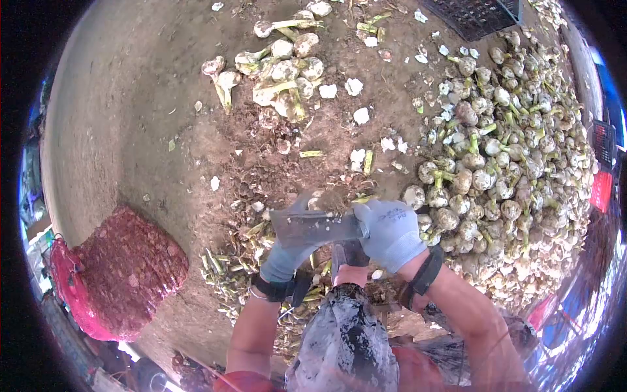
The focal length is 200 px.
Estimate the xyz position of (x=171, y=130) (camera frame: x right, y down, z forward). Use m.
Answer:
(-0.415, -0.188, 0.392)

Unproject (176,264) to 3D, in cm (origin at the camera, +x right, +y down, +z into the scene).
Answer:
(-47.1, 19.7, 47.3)

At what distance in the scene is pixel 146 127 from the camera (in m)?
0.376

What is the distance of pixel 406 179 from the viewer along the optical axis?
48.7cm

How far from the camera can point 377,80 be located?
0.394 meters

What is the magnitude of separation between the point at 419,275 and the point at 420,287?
18 millimetres

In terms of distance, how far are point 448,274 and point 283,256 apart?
0.823 feet

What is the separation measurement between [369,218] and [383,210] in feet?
0.081

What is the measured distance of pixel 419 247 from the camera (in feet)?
0.897

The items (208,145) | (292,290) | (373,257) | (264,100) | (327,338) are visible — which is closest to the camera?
(327,338)

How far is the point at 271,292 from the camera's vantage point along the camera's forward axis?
0.305 m

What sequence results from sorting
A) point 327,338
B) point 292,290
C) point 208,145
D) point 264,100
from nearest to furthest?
point 327,338 → point 292,290 → point 264,100 → point 208,145

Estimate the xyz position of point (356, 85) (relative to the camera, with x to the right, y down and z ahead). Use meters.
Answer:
(0.062, -0.253, 0.389)

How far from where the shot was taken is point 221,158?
441 mm

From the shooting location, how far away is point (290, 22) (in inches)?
12.05

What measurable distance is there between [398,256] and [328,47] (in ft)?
1.480

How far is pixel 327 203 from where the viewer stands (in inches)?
11.08

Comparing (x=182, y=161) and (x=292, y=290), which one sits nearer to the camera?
(x=292, y=290)

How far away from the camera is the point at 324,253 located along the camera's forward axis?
54.4 cm

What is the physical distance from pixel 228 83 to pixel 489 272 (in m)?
0.883

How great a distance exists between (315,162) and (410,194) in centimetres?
24.1

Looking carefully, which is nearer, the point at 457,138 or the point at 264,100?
the point at 264,100

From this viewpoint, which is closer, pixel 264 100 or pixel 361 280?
pixel 264 100
